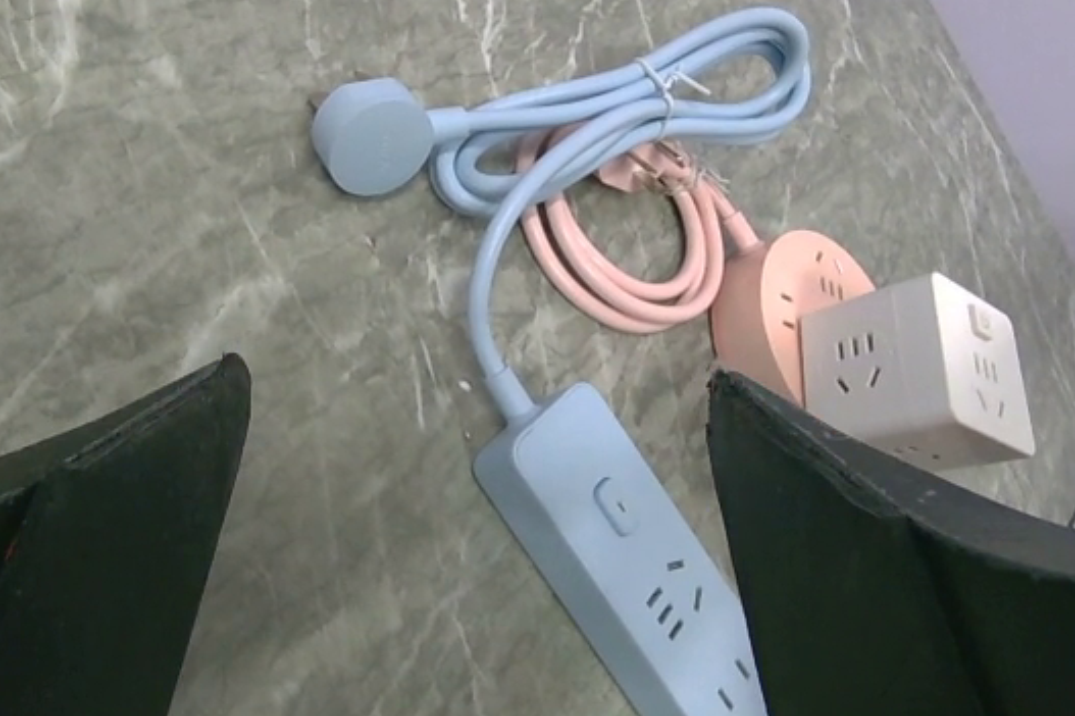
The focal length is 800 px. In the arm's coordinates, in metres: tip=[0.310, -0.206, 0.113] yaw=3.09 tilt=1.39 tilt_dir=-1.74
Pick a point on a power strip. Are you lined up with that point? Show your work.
Power strip: at (566, 478)
Spot straight below the gripper: (289, 482)
Error right in the picture ≈ 0.077 m
Error up in the picture ≈ 0.008 m
Picture right, in the arm's axes = (cos(yaw), sin(yaw)) = (cos(3.09), sin(3.09)) = (-0.999, 0.052)
Picture up, in the arm's axes = (-sin(yaw), cos(yaw)) = (-0.052, -0.999)
Move = error right * picture right + error up * picture up = 0.077 * (-0.999, 0.052) + 0.008 * (-0.052, -0.999) = (-0.077, -0.004) m
Goal = tip + move = (0.310, -0.206) + (-0.077, -0.004) = (0.233, -0.210) m
Distance to move = sqrt((-0.077)^2 + (-0.004)^2) = 0.077 m
Lined up (within 0.02 m)? 0.077 >= 0.02, so no
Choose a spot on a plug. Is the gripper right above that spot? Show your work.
Plug: at (910, 364)
Spot straight below the gripper: (289, 482)
Error right in the picture ≈ 0.195 m
Error up in the picture ≈ 0.056 m
Picture right, in the arm's axes = (cos(yaw), sin(yaw)) = (cos(3.09), sin(3.09)) = (-0.999, 0.052)
Picture up, in the arm's axes = (-sin(yaw), cos(yaw)) = (-0.052, -0.999)
Move = error right * picture right + error up * picture up = 0.195 * (-0.999, 0.052) + 0.056 * (-0.052, -0.999) = (-0.198, -0.046) m
Goal = tip + move = (0.310, -0.206) + (-0.198, -0.046) = (0.112, -0.252) m
Distance to move = sqrt((-0.198)^2 + (-0.046)^2) = 0.203 m
Lined up (within 0.02 m)? 0.203 >= 0.02, so no
